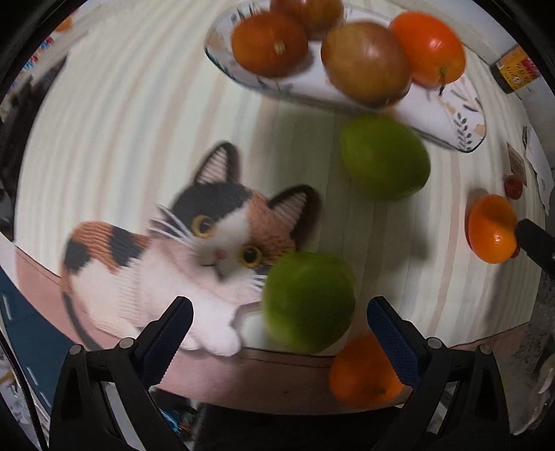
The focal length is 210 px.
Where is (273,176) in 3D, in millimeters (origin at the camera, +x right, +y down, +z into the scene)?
(-4, -41, 143)

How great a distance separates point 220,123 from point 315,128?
0.072 m

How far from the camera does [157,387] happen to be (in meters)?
0.148

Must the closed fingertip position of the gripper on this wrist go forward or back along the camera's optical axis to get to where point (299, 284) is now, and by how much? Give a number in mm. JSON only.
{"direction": "back", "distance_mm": 32}

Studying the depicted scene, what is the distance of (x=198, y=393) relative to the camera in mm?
148

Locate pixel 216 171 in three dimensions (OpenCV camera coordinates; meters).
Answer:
(-0.044, -0.045, 0.142)

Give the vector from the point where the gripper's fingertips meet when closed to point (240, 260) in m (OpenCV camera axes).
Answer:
(-0.026, -0.018, 0.014)

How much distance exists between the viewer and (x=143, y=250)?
144 mm

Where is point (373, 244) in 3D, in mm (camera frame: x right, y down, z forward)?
(70, 6, 145)

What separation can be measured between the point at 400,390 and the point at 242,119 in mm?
234

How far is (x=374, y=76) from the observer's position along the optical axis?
0.092 metres

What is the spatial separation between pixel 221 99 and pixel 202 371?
0.227 m

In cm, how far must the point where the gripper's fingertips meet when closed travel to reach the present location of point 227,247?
4.6

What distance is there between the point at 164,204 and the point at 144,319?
10.0cm

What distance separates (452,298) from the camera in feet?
0.483

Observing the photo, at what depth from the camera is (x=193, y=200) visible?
14.3cm

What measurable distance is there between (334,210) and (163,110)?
0.166m

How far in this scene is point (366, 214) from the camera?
14.4cm

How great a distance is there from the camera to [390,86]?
0.094 metres

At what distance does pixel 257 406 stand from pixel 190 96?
0.918 ft

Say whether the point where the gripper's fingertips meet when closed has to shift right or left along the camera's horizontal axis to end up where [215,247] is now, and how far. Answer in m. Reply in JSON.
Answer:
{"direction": "left", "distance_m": 0.044}

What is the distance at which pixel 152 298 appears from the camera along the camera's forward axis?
14.5cm
